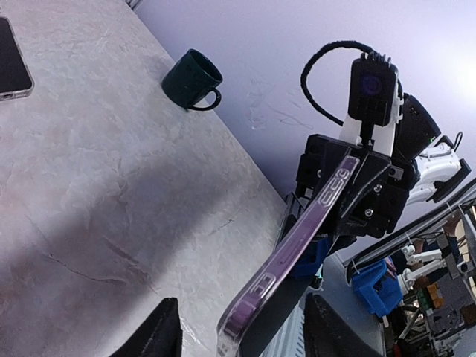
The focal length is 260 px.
(1) Turning the photo 90 degrees so its right edge becomes the bottom, would the dark mug be above or below the gripper?
Solution: Above
(2) If the robot must leave behind whichever item appears nearer the top of the photo, which of the purple phone or the dark mug does it take?
Solution: The purple phone
(3) For the dark mug and the purple phone to be equally far from the camera by moving only the dark mug, should the dark mug go away from the camera or toward the camera?
Solution: Toward the camera
(4) Sorting objects by depth in ascending order, with depth measured from the camera, which comes first, the dark mug or the purple phone?
Solution: The purple phone
